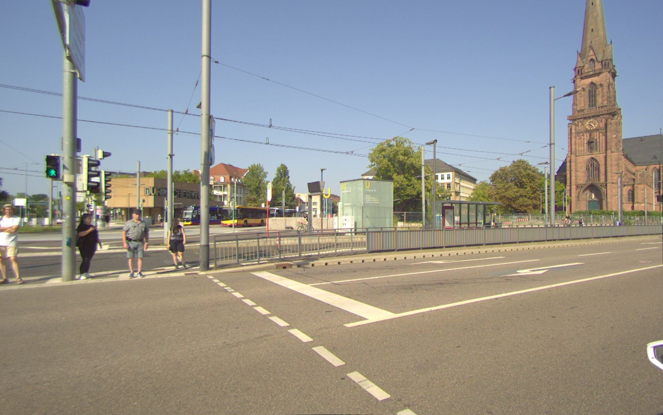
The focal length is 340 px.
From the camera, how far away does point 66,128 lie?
329 inches

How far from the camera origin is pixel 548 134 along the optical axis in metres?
20.6

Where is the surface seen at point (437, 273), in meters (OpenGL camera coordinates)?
(2.61, -1.53, -8.60)

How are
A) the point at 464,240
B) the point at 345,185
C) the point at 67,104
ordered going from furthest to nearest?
the point at 345,185 → the point at 464,240 → the point at 67,104

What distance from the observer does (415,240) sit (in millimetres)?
14434

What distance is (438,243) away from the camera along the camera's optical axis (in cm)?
1574

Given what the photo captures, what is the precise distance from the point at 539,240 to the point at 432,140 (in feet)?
30.7

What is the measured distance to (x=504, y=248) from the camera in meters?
16.2

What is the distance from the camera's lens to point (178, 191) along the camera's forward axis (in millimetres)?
61865

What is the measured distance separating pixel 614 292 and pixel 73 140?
12639 mm

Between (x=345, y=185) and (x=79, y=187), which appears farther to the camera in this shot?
(x=345, y=185)

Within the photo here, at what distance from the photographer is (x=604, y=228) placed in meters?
24.0

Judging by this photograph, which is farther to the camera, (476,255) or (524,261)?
(476,255)

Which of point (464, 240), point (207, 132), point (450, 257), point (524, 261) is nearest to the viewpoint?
point (207, 132)

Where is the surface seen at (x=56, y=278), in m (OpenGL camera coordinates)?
(-6.76, -1.59, -8.26)

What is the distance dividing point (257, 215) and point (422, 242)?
42.9 m

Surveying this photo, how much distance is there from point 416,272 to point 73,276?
8.62 meters

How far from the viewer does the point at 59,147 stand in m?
8.31

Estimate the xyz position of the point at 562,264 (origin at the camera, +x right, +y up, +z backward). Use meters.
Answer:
(6.79, -1.55, -10.09)

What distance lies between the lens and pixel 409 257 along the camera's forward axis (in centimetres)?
1252

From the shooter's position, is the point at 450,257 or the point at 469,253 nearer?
the point at 450,257

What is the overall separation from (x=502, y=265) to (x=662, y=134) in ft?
111

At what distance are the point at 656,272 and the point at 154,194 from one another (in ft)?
200
